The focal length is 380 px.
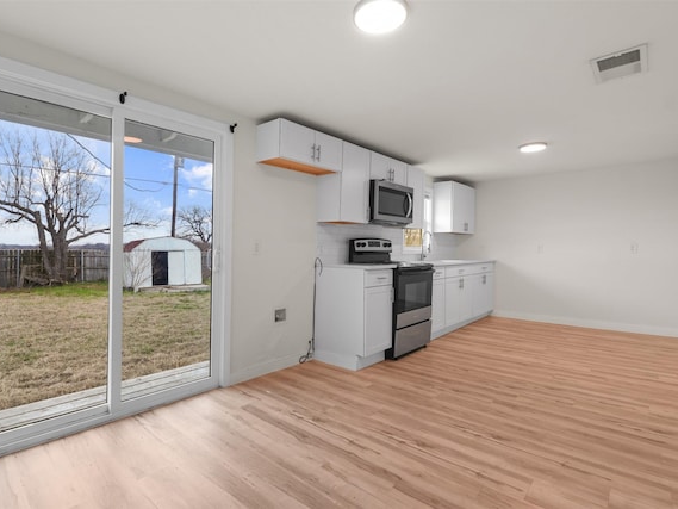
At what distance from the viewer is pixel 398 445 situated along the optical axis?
2.17 metres

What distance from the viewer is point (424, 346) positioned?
4306 mm

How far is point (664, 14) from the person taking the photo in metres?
1.84

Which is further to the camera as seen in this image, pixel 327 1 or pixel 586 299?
pixel 586 299

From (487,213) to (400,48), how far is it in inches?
186

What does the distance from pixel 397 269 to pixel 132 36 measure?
281 cm

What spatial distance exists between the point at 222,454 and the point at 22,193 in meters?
1.88

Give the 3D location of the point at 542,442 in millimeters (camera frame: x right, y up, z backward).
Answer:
(1186, -1099, -2240)

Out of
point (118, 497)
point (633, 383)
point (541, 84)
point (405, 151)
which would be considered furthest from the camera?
point (405, 151)

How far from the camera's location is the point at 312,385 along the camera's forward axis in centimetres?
306

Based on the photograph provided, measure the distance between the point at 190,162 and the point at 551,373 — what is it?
3.62 m

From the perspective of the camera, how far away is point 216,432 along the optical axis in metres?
2.27

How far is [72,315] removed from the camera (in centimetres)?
233

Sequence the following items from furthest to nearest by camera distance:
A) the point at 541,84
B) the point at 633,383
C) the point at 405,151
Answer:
the point at 405,151
the point at 633,383
the point at 541,84

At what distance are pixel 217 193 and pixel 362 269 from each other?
4.72 ft

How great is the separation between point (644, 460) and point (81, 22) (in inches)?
146

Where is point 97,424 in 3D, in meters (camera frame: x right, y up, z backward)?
(-1.52, -1.07, -2.30)

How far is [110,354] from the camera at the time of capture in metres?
2.41

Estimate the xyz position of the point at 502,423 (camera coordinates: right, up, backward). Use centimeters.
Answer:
(105, -109, -247)

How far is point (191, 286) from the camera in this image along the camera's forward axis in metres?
2.94

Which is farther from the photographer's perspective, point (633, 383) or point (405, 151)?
point (405, 151)

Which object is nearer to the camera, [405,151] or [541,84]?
[541,84]

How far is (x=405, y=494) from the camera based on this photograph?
1.74 m
